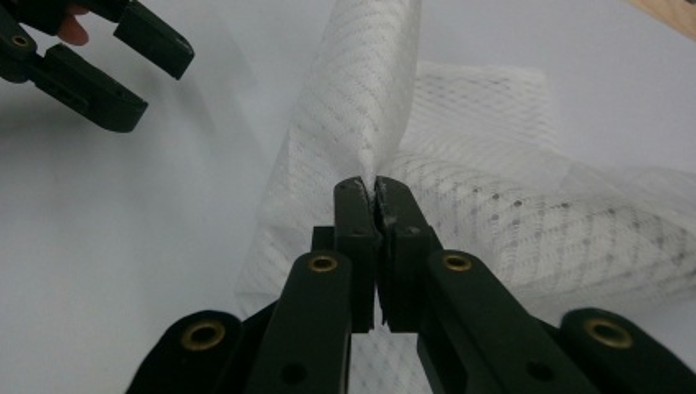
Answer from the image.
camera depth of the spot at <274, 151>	0.222 meters.
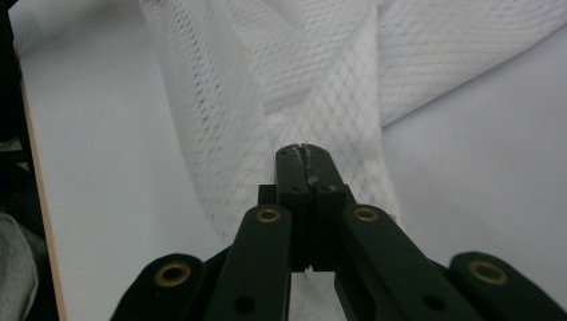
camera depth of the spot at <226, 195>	0.137 meters.
